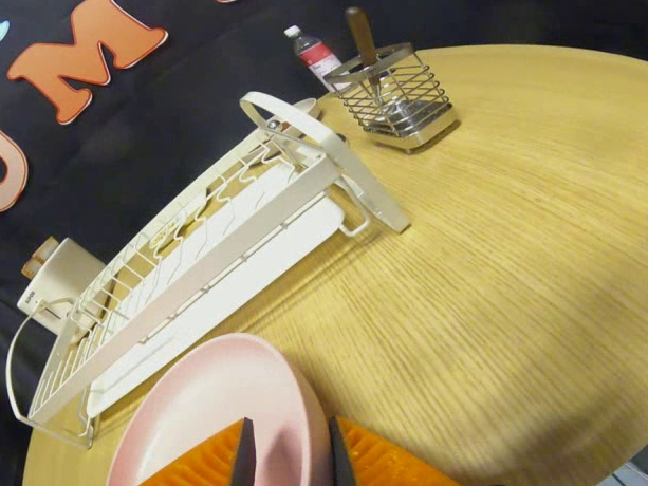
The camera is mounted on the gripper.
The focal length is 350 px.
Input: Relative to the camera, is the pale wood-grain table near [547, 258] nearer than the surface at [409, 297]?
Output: Yes
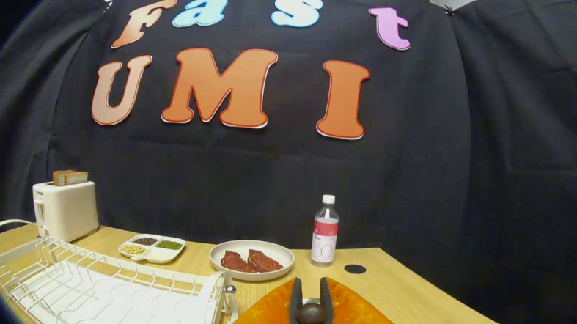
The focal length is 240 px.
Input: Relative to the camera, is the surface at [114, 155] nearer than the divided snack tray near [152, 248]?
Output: No
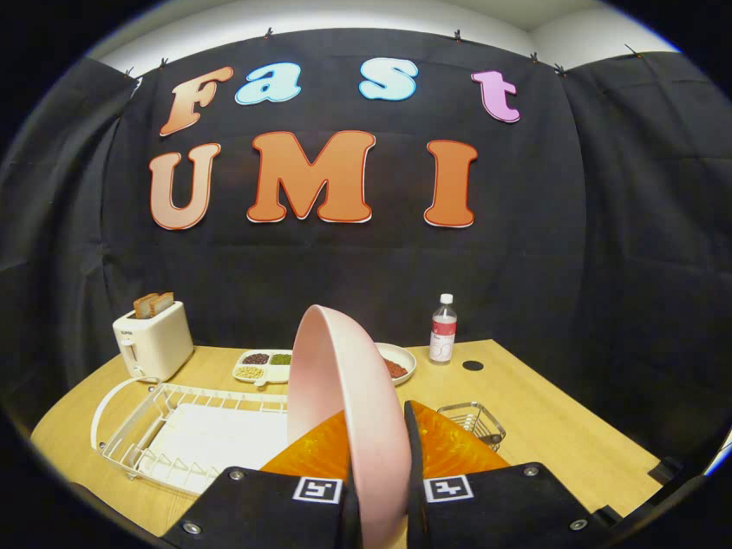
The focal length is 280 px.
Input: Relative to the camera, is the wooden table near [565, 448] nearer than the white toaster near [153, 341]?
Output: Yes
